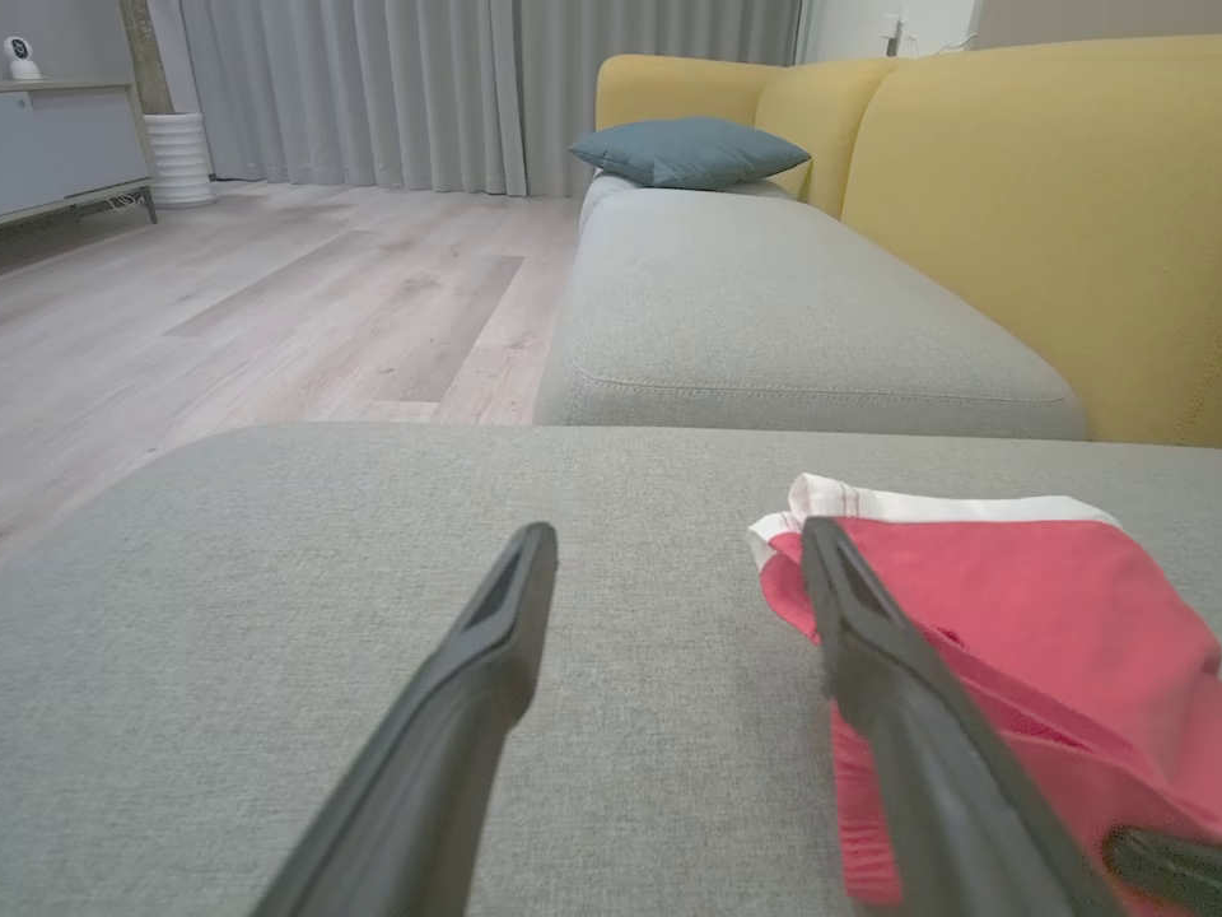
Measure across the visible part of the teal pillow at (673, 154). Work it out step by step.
Physical size ~ 62.7 cm
Edge pixels: (574, 154), (807, 154)
Size in pixels = 807 - 574 = 233 px
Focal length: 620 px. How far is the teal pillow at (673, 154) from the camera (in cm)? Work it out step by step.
Distance = focal length * physical size / size in pixels = 620 * 62.7 / 233 = 166.8 cm
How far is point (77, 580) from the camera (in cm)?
26.8
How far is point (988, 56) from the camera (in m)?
0.993
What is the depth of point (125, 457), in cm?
98.9
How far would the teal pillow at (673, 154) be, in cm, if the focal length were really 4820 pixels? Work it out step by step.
Distance = focal length * physical size / size in pixels = 4820 * 62.7 / 233 = 1297.1 cm
